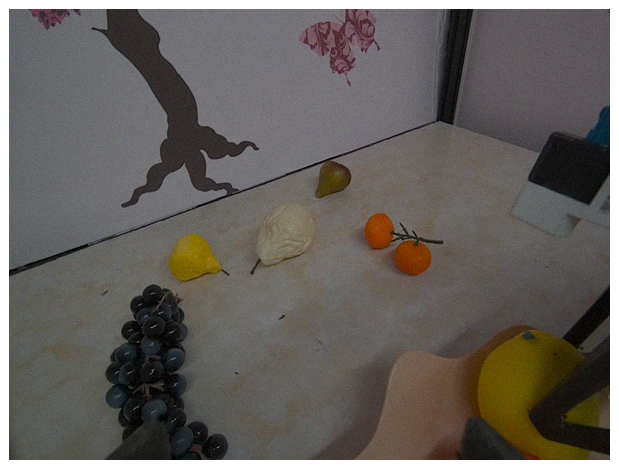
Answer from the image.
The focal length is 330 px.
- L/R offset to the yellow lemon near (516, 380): 0.133 m to the right.
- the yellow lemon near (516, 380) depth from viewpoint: 0.209 m.
